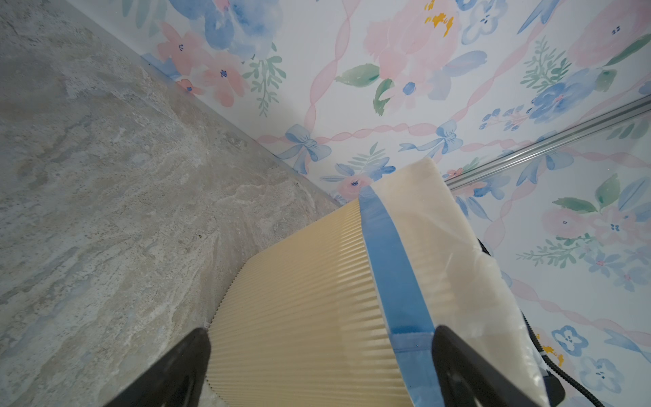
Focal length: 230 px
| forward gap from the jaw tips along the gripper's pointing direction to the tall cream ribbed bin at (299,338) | 6.5 centimetres. |
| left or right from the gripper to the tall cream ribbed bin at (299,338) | Left. |
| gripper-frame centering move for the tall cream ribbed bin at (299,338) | Left 1.8 centimetres / down 9.4 centimetres. |
